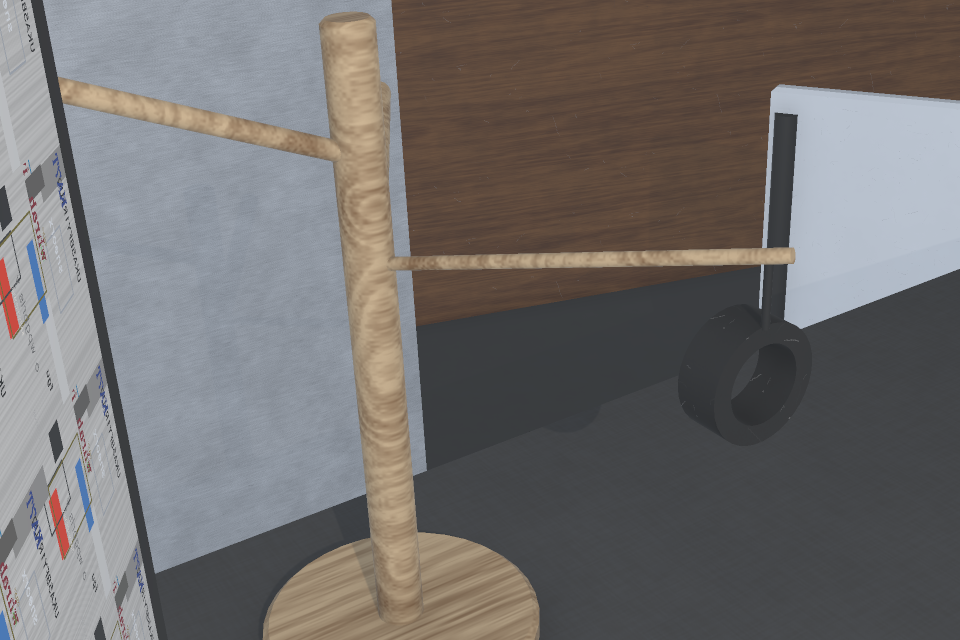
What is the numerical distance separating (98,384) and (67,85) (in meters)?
0.159

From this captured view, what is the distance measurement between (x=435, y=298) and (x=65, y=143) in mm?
2596

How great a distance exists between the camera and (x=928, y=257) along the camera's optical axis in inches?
59.47

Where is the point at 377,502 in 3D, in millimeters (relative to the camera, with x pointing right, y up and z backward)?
(-45, -80, -557)

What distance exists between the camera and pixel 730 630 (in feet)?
1.947

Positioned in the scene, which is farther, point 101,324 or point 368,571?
point 368,571

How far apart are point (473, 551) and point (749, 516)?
152 mm

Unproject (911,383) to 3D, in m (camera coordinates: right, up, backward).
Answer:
(0.270, -0.040, -0.793)

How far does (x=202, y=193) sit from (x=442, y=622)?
1.271 metres

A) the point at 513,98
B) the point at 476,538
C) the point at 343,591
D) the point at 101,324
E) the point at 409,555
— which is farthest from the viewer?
the point at 513,98

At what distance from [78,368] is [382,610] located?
32.4cm

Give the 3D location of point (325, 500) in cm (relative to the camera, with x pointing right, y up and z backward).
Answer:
(-25.2, -29.5, -206.9)

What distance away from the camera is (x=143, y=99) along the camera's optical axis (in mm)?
440

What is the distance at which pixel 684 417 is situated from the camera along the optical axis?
768 mm

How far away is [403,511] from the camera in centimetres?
56.0

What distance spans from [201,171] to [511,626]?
1281 mm

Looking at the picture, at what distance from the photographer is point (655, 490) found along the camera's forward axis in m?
0.700

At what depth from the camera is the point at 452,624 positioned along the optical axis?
0.585 metres

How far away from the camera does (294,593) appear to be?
61.1 centimetres

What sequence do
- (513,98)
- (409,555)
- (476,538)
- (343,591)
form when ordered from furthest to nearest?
(513,98)
(476,538)
(343,591)
(409,555)

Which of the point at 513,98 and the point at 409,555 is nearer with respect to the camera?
the point at 409,555

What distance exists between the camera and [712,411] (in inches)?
17.51

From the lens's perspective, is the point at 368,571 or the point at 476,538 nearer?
the point at 368,571
